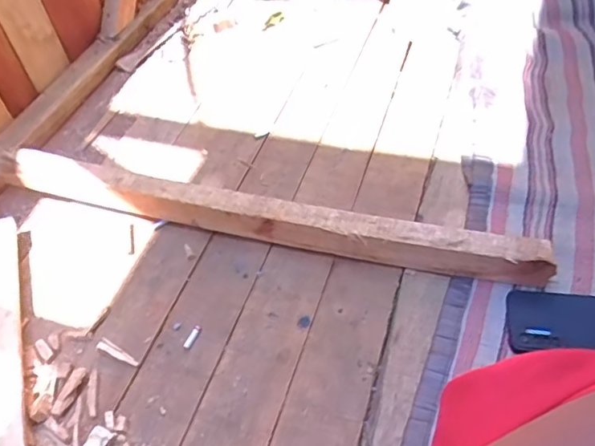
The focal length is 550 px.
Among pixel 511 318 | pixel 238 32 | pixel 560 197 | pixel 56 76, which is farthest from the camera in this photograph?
pixel 238 32

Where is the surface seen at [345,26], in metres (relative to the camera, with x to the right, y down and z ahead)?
(0.095, -0.386, 1.069)

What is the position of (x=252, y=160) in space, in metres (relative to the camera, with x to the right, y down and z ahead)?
(-0.069, -0.096, 0.844)

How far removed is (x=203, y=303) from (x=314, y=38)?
586 millimetres

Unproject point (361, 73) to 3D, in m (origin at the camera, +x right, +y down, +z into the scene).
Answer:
(0.130, -0.303, 1.102)

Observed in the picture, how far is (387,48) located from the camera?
105.6 centimetres

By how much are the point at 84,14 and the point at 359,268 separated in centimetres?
73.6

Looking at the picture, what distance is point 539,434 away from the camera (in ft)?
1.082

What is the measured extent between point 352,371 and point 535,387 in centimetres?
23.4

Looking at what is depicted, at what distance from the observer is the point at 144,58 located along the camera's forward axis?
106.3 cm

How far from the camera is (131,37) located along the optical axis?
3.507 ft

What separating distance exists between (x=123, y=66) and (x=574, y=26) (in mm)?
834

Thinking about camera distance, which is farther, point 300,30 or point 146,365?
point 300,30

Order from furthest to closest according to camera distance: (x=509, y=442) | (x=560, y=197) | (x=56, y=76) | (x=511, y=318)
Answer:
(x=56, y=76), (x=560, y=197), (x=511, y=318), (x=509, y=442)

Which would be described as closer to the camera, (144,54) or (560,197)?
(560,197)

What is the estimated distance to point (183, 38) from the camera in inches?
42.80

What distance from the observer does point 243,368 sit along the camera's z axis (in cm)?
61.8

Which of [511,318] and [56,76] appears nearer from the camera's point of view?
[511,318]

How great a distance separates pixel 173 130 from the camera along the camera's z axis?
90.6cm

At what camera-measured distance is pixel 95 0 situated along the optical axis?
103.6 cm

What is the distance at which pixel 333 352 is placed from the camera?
2.011 ft

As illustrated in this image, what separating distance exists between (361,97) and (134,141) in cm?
48.8

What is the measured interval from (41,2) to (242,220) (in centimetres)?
56.2
